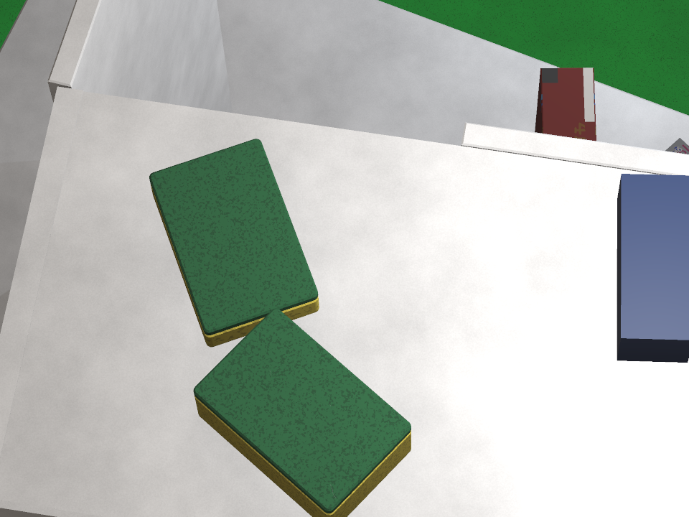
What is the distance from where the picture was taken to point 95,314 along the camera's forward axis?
5.001 feet

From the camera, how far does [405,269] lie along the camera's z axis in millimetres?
1530

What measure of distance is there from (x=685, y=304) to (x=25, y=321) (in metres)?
0.352

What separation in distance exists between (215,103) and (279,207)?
0.510 meters

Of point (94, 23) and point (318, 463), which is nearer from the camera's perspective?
point (318, 463)

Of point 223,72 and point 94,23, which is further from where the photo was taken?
point 223,72

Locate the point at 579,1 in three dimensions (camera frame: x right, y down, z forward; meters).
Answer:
(0.262, -0.287, 3.163)

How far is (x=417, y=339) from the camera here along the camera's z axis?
4.969 ft

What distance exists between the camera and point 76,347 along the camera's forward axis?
1.517m

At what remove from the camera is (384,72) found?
2.182 m

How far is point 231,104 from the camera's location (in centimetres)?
208.2

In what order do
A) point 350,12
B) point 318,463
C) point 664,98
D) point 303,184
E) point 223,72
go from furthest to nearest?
point 664,98, point 350,12, point 223,72, point 303,184, point 318,463

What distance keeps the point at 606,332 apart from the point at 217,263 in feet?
0.691

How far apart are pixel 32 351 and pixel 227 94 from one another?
1.867ft

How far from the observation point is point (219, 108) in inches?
80.30

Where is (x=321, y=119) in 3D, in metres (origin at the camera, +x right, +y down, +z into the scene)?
(-0.018, -0.106, 2.168)

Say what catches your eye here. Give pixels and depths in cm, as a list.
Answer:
- block (653, 268): 149.0 cm

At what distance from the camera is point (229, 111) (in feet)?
6.824
